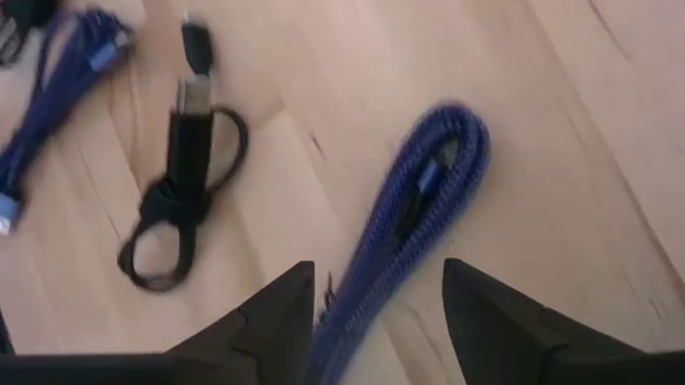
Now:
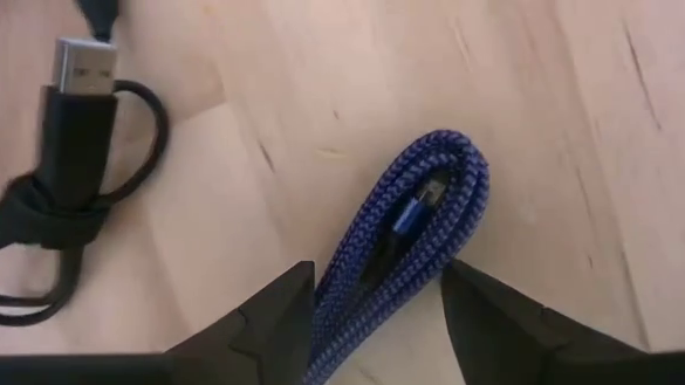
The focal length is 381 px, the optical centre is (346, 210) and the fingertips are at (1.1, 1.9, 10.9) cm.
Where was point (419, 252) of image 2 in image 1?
[435, 210]
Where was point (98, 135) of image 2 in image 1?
[203, 142]
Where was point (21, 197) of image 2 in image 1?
[157, 189]
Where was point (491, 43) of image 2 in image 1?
[475, 30]
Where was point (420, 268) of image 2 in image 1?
[436, 223]
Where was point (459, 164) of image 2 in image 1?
[463, 131]
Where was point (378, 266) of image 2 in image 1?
[408, 220]
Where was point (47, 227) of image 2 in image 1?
[172, 211]
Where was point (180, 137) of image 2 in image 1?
[256, 141]
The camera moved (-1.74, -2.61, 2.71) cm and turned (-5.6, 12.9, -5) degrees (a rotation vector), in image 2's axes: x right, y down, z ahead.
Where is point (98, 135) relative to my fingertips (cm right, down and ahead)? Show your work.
Same point in image 1: (203, 142)
Lens distortion: small
With the camera's turn undone = (203, 142) rotated by (5.6, -12.9, 5) degrees = (98, 73)
Parallax in y = 73 - 135 = -62 px
Pixels from centre = 73 - 210 = -137 px
Depth = (focal length · move down - pixels from centre · move ahead) / parallax = (381 · (-2.61) - (-137) · 2.71) / (-62) = (-994.41 - (-371.27)) / (-62) = -623.14 / (-62) = 10.1 cm
Right of the camera = (x - centre x) · depth / focal length = (98 - 346) · 10.1 / 381 = -6.6 cm
Down from the camera = (y - centre y) · depth / focal length = (135 - 210) · 10.1 / 381 = -2.0 cm
From the fingertips = (right, down, depth) - fingertips = (-6.6, -2.0, 10.1) - (1.1, 1.9, 10.9) = (-7.7, -3.9, -0.8) cm
Would the fingertips close on that exact spot? no
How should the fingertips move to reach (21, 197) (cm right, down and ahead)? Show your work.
Same point in image 1: (157, 189)
Lens distortion: small
With the camera's turn undone = (157, 189) rotated by (5.6, -12.9, 5) degrees = (36, 121)
Parallax in y = 121 - 197 = -76 px
Pixels from centre = 121 - 210 = -89 px
Depth = (focal length · move down - pixels from centre · move ahead) / parallax = (381 · (-2.61) - (-89) · 2.71) / (-76) = (-994.41 - (-241.19)) / (-76) = -753.22 / (-76) = 9.9 cm
Right of the camera = (x - centre x) · depth / focal length = (21 - 346) · 9.9 / 381 = -8.4 cm
Down from the camera = (y - centre y) · depth / focal length = (197 - 210) · 9.9 / 381 = -0.3 cm
From the fingertips = (right, down, depth) - fingertips = (-8.4, -0.3, 9.9) - (1.1, 1.9, 10.9) = (-9.5, -2.2, -1.0) cm
Would the fingertips close on that exact spot? no
